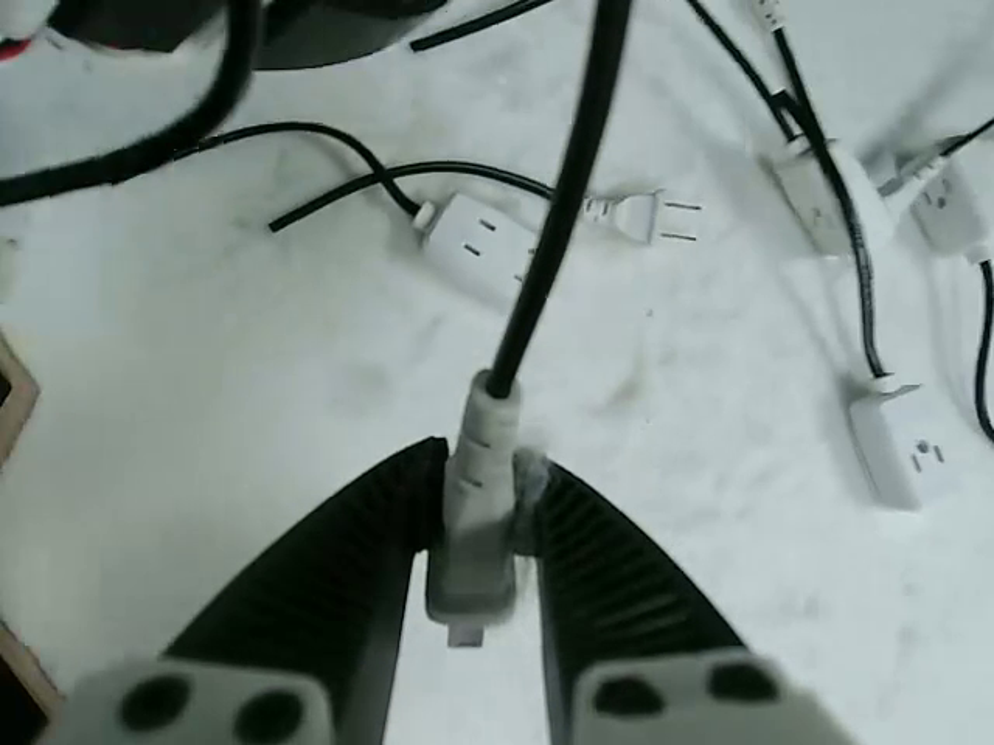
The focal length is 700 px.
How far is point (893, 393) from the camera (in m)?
0.294
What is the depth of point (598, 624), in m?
0.091
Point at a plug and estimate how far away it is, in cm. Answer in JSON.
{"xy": [906, 457], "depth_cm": 28.7}
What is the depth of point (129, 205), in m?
0.262
